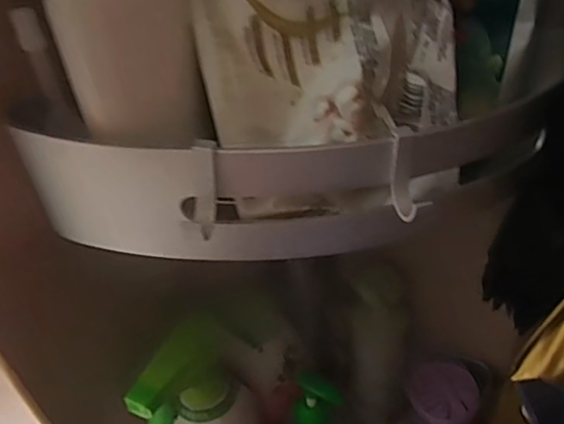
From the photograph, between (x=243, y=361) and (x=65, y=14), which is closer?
(x=65, y=14)

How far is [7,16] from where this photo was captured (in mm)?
257

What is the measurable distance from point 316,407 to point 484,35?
306 mm

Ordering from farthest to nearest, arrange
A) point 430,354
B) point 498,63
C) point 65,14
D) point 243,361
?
point 430,354
point 243,361
point 498,63
point 65,14

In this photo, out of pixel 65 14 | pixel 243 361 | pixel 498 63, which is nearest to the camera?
pixel 65 14

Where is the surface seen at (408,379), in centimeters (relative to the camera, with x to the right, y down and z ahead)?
(12.8, 16.8, 52.4)

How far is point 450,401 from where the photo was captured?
506mm

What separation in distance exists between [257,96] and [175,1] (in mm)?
48

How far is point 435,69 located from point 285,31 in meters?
0.071

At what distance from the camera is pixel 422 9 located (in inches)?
10.05

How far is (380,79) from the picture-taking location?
10.51 inches

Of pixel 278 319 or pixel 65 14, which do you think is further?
pixel 278 319

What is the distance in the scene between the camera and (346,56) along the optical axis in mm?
266

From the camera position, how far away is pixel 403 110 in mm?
286

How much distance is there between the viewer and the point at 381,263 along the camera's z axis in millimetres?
492

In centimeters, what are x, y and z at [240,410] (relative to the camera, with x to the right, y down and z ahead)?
(-3.0, 15.8, 43.5)

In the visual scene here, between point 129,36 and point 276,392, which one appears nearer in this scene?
point 129,36

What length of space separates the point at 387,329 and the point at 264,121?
0.319 m

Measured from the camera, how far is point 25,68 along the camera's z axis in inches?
10.46

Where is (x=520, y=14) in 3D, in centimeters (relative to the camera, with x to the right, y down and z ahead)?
(11.8, -9.7, 26.3)

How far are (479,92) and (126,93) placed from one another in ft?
0.561

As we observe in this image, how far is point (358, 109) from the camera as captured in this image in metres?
0.259

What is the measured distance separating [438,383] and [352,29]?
377 millimetres
